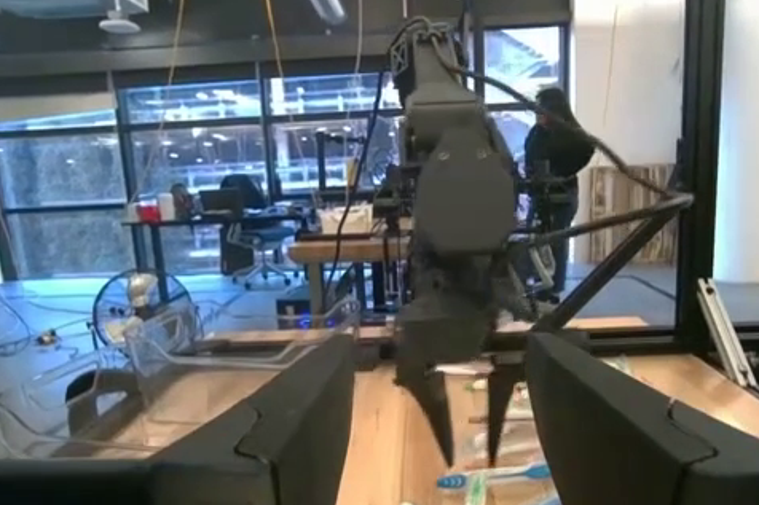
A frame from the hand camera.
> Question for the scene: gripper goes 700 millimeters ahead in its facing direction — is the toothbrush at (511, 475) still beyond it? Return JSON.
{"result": false}
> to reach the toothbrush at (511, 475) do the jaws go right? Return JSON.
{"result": true}
